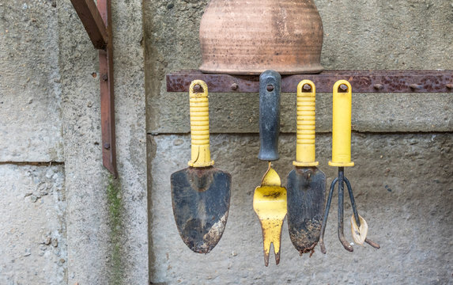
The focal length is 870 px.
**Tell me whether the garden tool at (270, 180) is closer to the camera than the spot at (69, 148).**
yes

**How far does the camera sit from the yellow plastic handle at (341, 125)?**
1.29 m

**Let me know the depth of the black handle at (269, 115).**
1.29 m

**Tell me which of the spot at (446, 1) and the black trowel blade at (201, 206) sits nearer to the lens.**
the black trowel blade at (201, 206)

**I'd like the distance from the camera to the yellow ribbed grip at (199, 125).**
1.30 m

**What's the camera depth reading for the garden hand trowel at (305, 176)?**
1.30 m

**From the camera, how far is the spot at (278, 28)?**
1.30 m

